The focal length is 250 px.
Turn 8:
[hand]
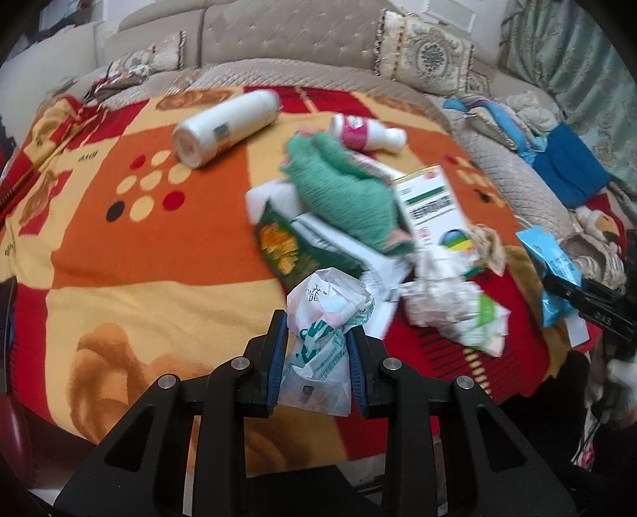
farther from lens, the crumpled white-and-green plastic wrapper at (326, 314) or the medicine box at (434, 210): medicine box
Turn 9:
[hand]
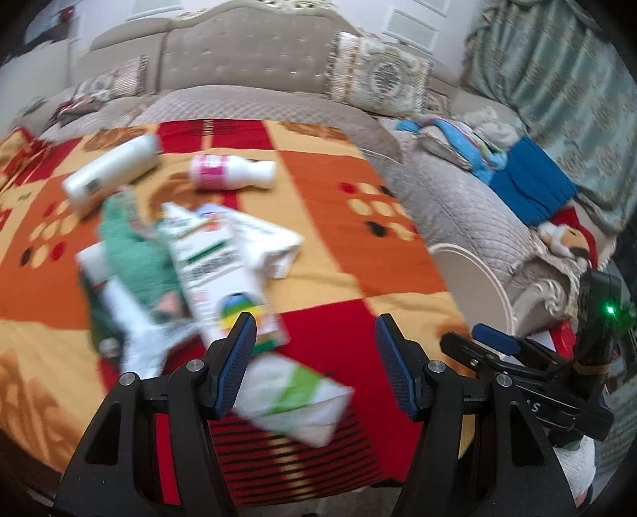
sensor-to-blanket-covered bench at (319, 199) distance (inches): 13.7
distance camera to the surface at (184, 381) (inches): 2.5
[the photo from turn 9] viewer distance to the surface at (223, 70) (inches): 43.2
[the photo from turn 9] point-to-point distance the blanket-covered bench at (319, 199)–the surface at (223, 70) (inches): 56.3
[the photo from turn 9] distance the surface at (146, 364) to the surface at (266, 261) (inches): 5.1
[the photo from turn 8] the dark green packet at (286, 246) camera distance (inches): 6.9
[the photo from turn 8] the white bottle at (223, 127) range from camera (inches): 9.9
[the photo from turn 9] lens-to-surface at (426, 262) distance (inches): 12.3
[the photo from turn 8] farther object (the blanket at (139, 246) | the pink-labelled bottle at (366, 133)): pink-labelled bottle
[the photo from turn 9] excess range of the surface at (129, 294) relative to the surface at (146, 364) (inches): 1.0
